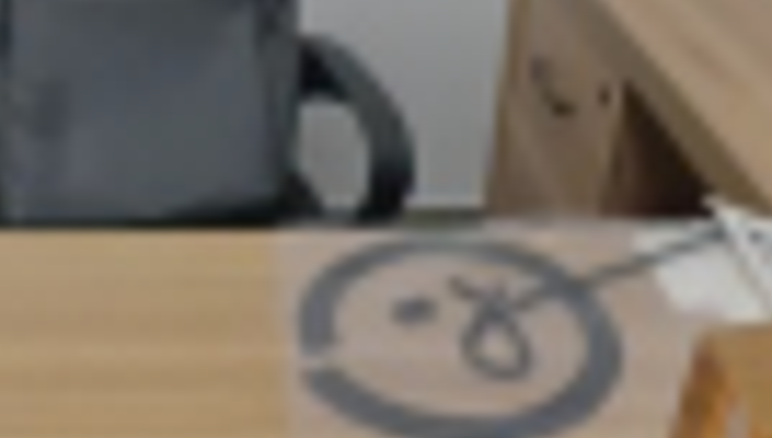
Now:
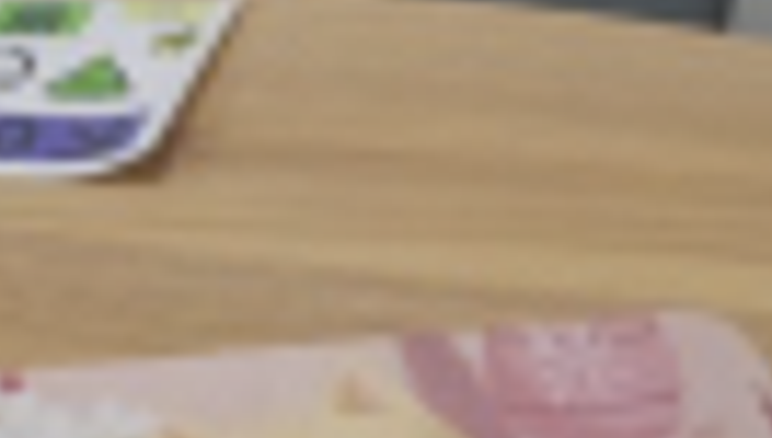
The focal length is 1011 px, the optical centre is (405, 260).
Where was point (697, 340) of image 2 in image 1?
out of view
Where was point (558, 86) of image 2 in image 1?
out of view
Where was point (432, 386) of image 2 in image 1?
out of view
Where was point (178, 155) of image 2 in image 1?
out of view
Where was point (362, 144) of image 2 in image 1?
out of view
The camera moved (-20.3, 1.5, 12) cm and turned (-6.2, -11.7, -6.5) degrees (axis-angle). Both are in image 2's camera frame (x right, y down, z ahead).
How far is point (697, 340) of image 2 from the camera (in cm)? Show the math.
In image 1: out of view, so can't triangulate
Depth: about 28.4 cm
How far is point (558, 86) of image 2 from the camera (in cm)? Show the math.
In image 1: out of view, so can't triangulate
Depth: about 39.6 cm
